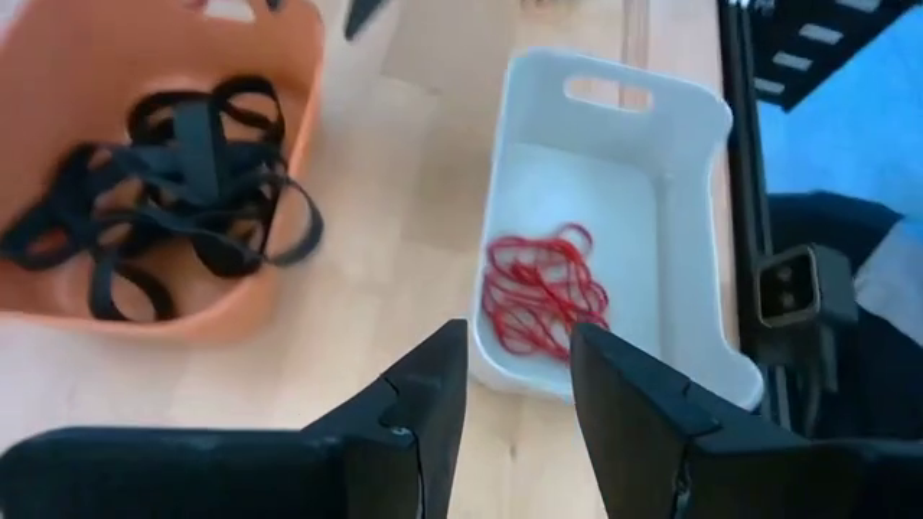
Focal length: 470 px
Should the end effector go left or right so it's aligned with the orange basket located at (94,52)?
left
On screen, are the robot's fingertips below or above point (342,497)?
above
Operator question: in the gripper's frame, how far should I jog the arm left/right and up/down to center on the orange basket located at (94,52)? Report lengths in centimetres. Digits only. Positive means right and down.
(-22.6, -7.9)
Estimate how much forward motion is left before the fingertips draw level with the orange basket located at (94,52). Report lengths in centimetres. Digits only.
19.6
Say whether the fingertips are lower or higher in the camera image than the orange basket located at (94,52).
lower
